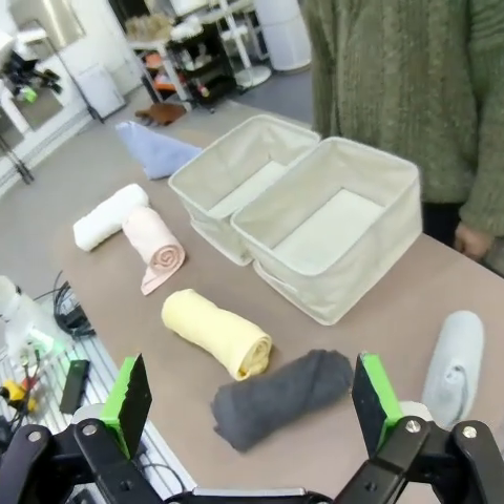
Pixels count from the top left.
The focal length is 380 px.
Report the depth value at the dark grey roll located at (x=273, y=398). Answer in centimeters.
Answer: About 51.0 centimeters
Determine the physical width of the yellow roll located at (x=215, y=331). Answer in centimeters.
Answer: About 7.6 centimeters
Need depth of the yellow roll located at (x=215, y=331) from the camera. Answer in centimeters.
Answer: About 60.2 centimeters
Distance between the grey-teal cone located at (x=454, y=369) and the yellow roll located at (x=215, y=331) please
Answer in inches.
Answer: About 14.6 inches
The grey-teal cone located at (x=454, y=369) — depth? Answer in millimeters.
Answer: About 334 millimeters
